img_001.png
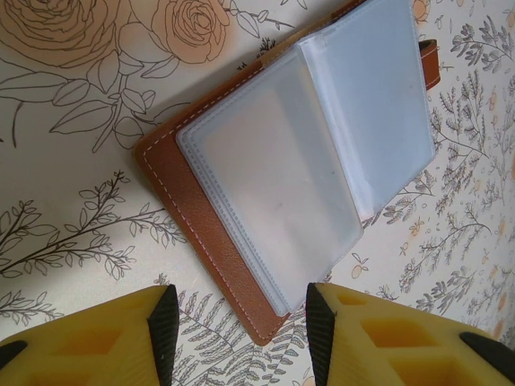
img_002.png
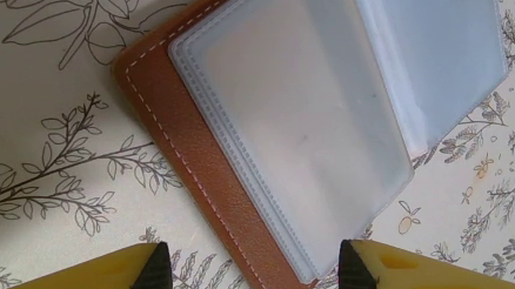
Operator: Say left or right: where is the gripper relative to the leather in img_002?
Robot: Right.
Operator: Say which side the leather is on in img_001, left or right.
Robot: Left.
